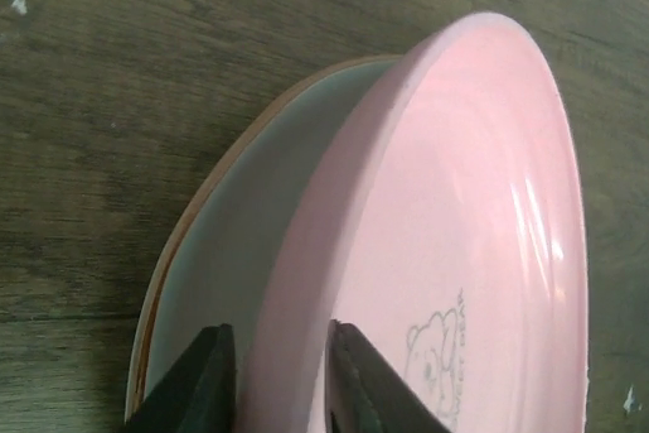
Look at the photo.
Q: Which way must you shift to be aligned with the pink plate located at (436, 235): left or right?
A: right
Q: What's the distance to the pink plate from the camera position?
A: 15.9 centimetres
